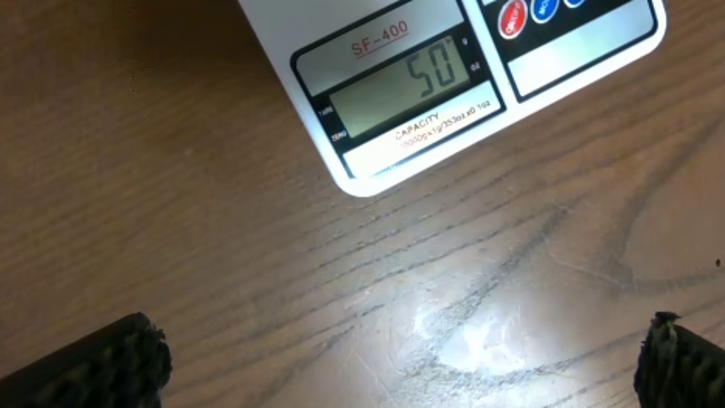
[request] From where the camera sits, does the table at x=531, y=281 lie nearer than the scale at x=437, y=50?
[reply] no
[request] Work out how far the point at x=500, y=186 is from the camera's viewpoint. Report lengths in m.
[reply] 0.216 metres
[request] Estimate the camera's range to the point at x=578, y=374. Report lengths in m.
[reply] 0.233 metres
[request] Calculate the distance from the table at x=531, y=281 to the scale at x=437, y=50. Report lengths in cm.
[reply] 11.2 centimetres
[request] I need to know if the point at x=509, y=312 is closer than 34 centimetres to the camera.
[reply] yes
